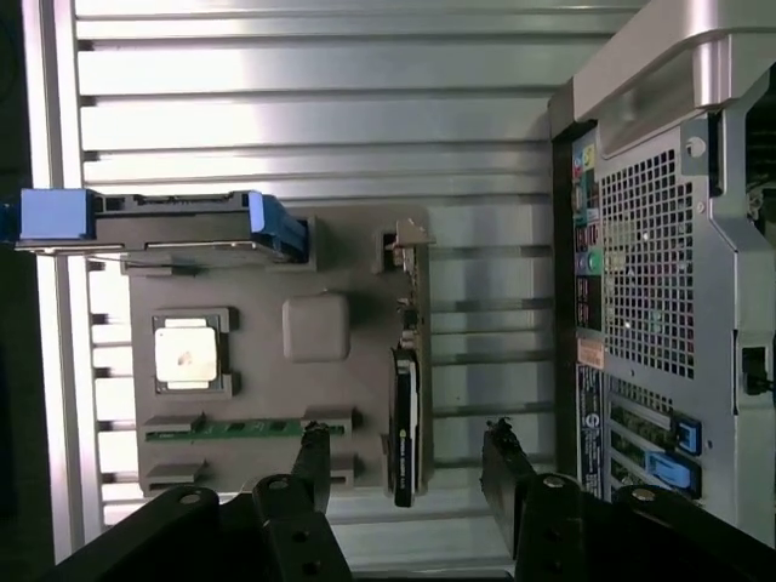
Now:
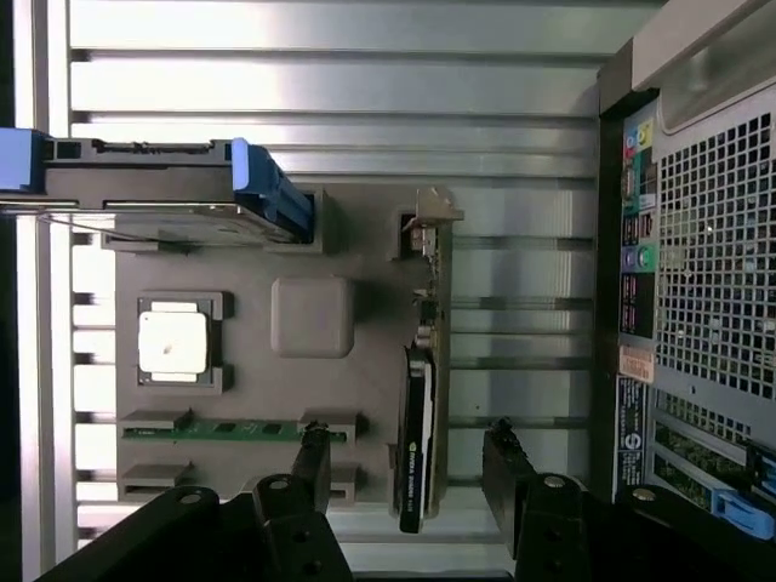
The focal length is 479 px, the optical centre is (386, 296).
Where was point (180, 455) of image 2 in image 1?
[196, 454]
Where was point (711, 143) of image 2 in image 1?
[641, 167]
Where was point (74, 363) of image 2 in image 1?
[95, 377]
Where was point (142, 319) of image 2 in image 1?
[157, 335]
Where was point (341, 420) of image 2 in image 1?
[339, 415]
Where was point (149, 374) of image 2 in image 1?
[165, 383]
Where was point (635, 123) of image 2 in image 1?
[581, 146]
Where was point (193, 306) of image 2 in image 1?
[202, 321]
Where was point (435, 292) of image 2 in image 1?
[416, 301]
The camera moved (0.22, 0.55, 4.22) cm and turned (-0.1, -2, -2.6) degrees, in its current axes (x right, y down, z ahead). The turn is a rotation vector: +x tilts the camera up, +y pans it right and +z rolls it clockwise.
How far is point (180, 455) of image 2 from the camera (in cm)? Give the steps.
Match in image 1: (196, 454)
Lens distortion: small
Without the rotation = (196, 454) rotated by (0.1, 2, 2.6) degrees = (208, 443)
Parallax in x = 208 − 180 = 28 px
Pixels from centre = 208 − 386 = -178 px
Depth = (focal length × move right − pixels from centre × move ahead) / parallax = (479 × 0.22 − (-178) × 4.22) / 28 = (105.38 − (-751.16)) / 28 = 856.54 / 28 = 30.6 cm
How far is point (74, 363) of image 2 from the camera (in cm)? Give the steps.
Match in image 1: (95, 377)
Lens distortion: small
Without the rotation = (95, 377) rotated by (0.1, 2, 2.6) degrees = (114, 362)
Parallax in x = 114 − 74 = 40 px
Pixels from centre = 114 − 386 = -272 px
Depth = (focal length × move right − pixels from centre × move ahead) / parallax = (479 × 0.22 − (-272) × 4.22) / 40 = (105.38 − (-1147.84)) / 40 = 1253.22 / 40 = 31.3 cm
